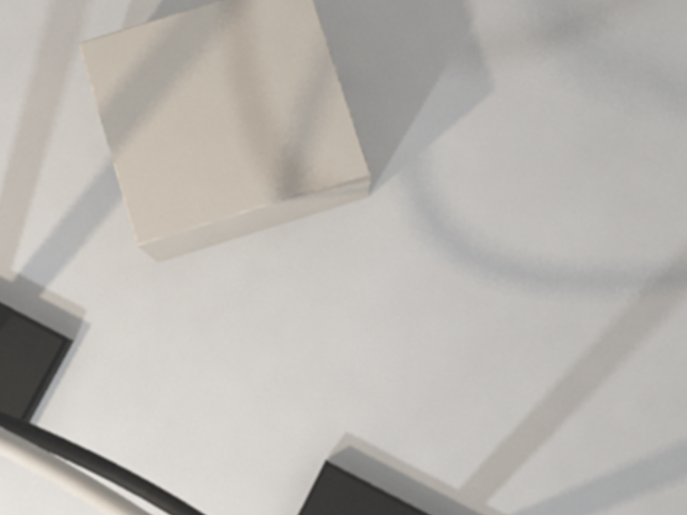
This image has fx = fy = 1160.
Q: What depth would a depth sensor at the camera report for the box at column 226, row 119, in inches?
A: Around 21.0 inches.
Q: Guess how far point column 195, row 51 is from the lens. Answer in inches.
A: Around 21.1 inches.
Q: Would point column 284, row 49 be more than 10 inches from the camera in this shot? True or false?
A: True.
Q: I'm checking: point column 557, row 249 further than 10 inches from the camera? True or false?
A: True.
